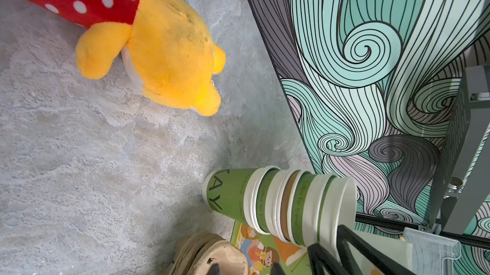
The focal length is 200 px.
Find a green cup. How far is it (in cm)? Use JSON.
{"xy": [225, 183], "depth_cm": 29.1}
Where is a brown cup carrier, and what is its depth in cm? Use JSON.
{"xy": [204, 250], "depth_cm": 22.9}
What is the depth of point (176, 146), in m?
0.28
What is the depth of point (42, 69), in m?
0.17
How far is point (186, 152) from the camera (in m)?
0.29
